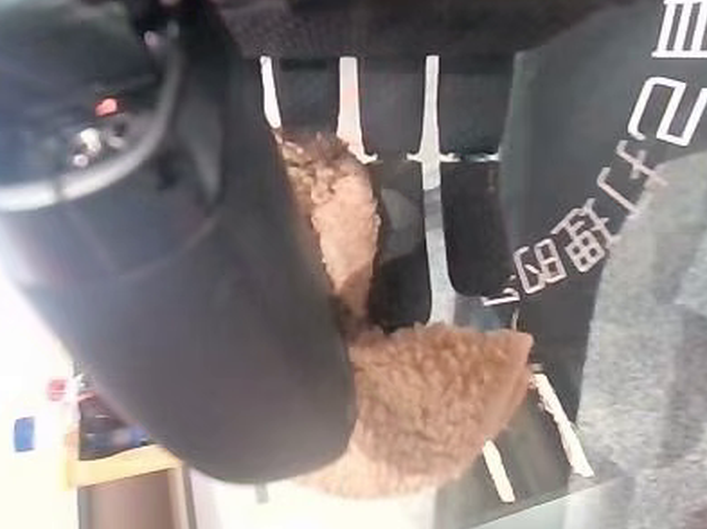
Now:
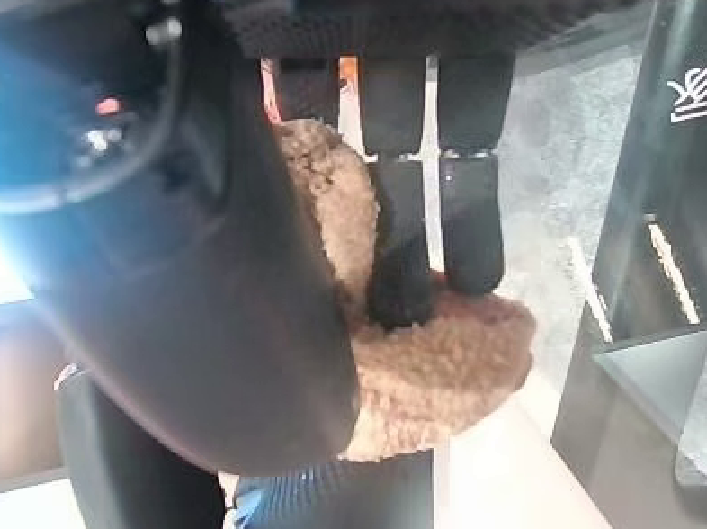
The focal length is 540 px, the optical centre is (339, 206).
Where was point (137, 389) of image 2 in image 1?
on the gripper
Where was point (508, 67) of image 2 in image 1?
on the gripper
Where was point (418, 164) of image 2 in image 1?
moved
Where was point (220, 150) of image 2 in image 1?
on the gripper
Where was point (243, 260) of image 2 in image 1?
on the gripper
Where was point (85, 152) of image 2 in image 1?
moved
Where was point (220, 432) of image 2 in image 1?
on the gripper
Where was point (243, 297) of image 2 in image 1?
on the gripper
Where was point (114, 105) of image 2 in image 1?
moved
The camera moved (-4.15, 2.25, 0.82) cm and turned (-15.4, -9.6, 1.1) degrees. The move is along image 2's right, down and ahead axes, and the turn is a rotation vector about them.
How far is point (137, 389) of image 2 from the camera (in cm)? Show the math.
In image 1: it moves with the camera, so can't triangulate
Estimated depth ≈ 7.6 cm
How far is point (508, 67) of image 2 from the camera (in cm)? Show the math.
In image 1: it moves with the camera, so can't triangulate
Estimated depth ≈ 10.9 cm
